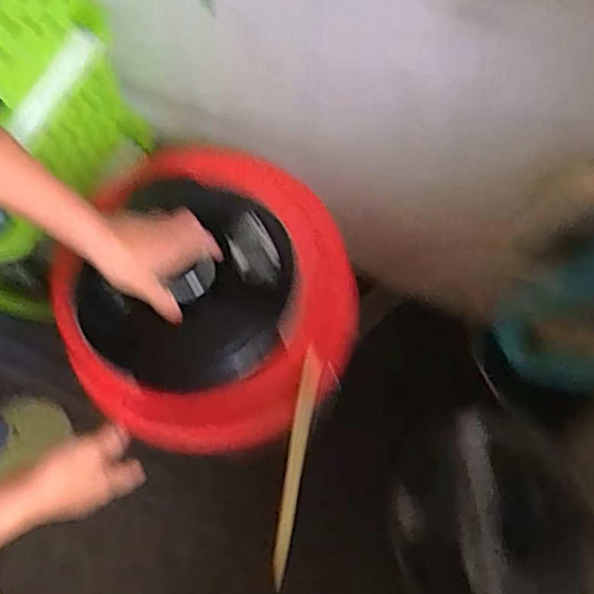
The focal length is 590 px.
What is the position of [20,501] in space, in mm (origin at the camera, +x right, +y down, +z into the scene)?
(-207, 153, 439)

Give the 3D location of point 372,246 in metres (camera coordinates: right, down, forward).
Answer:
(0.127, -0.085, 0.982)

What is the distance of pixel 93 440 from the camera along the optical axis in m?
0.520

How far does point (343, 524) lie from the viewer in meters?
0.977

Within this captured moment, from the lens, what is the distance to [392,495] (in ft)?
3.153

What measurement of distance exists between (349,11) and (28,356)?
2.615 feet

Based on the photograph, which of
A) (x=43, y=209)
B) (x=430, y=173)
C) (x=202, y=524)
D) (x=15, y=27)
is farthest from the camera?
(x=202, y=524)

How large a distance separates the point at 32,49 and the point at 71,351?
1.201ft

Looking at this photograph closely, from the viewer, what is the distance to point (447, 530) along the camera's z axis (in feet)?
3.055

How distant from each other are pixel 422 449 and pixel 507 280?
0.308 meters

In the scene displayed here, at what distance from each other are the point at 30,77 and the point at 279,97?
316 millimetres

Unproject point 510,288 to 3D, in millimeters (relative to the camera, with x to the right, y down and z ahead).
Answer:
(299, -11, 823)

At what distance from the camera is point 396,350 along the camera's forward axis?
3.154 feet

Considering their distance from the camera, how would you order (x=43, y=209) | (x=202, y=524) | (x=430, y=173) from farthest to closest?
(x=202, y=524) → (x=430, y=173) → (x=43, y=209)

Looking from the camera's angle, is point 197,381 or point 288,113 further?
point 288,113

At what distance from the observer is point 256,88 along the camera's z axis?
2.669ft

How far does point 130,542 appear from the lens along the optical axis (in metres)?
0.958

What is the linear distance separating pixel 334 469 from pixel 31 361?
1.882 ft

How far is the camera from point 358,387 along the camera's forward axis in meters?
0.964

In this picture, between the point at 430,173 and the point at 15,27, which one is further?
the point at 430,173

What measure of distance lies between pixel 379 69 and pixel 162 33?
1.015ft

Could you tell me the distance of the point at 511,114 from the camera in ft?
2.182

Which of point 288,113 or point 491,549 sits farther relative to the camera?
point 288,113
